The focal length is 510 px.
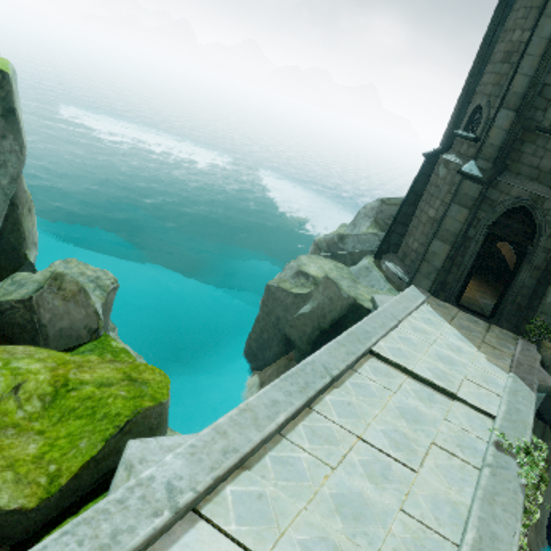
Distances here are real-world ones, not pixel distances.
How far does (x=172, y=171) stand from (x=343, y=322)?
2739 inches

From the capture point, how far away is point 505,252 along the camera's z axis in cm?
1913

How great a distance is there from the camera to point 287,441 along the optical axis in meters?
7.41

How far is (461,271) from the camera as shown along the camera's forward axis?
622 inches

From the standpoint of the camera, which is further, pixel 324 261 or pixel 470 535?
pixel 324 261

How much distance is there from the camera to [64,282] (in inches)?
372

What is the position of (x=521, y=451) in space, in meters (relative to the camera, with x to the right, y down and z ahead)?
(4.34, 3.11, 8.68)

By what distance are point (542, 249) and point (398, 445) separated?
944 cm

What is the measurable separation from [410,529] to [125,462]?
12.1 feet

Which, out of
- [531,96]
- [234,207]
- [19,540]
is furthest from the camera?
[234,207]

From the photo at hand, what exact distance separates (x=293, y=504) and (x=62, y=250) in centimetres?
2268

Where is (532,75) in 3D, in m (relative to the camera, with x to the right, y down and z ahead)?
(7.20, -5.55, 14.07)

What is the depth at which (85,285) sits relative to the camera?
34.4ft

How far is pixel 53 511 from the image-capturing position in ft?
20.2

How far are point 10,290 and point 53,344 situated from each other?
1.18m

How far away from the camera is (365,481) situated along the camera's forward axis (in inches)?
279

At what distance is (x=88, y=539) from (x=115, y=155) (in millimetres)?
80392

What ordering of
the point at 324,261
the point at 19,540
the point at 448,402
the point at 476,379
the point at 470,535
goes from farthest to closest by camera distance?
the point at 324,261
the point at 476,379
the point at 448,402
the point at 470,535
the point at 19,540

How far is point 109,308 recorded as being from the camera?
436 inches

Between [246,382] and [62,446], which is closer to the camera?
[62,446]

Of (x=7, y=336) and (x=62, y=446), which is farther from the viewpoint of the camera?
(x=7, y=336)

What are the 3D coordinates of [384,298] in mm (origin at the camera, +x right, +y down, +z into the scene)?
(3083, 668, 14125)

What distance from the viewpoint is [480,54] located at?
16.8m
